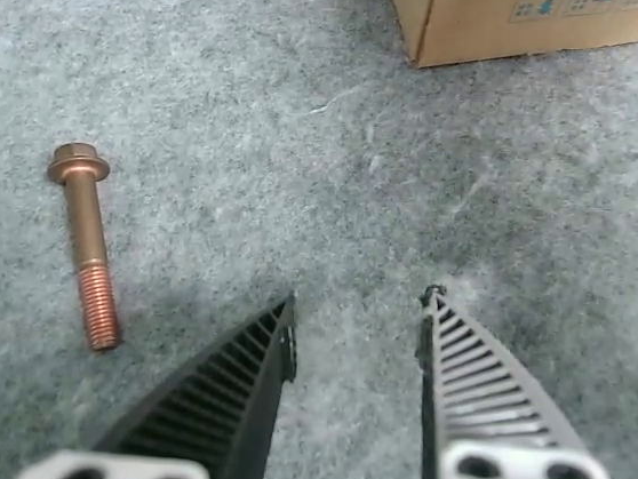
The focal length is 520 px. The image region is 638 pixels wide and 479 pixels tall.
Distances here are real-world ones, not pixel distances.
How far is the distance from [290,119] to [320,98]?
0.62 inches

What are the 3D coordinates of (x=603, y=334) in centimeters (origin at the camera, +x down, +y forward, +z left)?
(3.1, 17.0, -9.4)

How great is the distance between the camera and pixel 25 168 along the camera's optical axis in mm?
198

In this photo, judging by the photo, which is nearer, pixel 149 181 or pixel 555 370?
pixel 555 370

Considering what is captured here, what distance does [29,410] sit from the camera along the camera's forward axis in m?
0.164

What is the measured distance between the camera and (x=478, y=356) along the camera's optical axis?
106 millimetres

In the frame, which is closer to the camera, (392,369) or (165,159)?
(392,369)

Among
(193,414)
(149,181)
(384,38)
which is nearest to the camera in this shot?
(193,414)

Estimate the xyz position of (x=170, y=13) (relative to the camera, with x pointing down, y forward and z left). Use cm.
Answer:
(-10.1, 23.1, 6.6)

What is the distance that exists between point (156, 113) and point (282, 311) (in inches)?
4.71

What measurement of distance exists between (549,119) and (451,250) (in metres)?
0.073

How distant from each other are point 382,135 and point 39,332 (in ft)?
0.461

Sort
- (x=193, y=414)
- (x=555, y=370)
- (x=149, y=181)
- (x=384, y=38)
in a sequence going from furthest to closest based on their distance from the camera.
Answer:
1. (x=384, y=38)
2. (x=149, y=181)
3. (x=555, y=370)
4. (x=193, y=414)

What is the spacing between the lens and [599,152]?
19.8 cm

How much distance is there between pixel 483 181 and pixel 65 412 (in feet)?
0.534

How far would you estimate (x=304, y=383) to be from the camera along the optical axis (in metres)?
0.166

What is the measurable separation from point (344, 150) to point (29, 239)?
0.119 metres

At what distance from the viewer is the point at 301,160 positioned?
0.198 meters

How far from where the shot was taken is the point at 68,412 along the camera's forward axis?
164mm

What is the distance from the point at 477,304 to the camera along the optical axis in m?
0.175

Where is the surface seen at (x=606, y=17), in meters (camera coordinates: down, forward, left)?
(-0.091, 0.208, -0.118)

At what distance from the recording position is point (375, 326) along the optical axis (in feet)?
0.567
